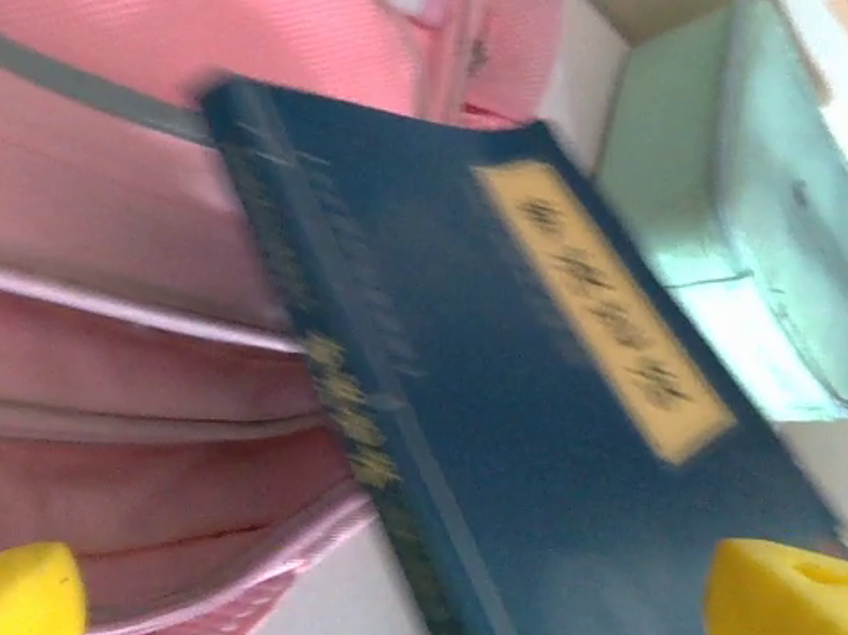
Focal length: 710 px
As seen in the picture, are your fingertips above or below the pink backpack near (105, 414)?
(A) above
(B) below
(B) below
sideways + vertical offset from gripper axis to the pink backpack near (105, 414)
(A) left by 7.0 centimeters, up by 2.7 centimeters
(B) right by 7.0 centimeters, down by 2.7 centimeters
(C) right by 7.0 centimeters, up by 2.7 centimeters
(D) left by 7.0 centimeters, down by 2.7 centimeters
(D) left by 7.0 centimeters, down by 2.7 centimeters
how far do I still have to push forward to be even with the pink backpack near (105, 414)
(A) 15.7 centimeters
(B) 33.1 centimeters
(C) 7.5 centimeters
(C) 7.5 centimeters
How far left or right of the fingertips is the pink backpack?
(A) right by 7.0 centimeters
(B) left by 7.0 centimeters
(B) left by 7.0 centimeters
